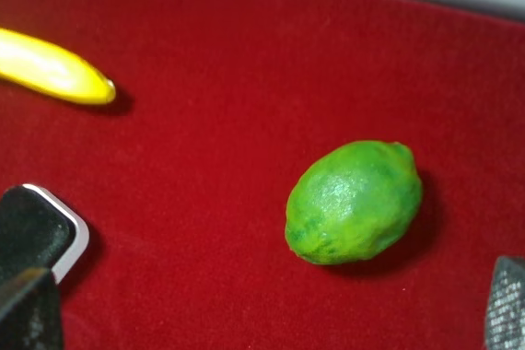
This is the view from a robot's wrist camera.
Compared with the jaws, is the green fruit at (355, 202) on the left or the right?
right
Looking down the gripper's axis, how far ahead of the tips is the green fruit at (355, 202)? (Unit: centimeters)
17.2
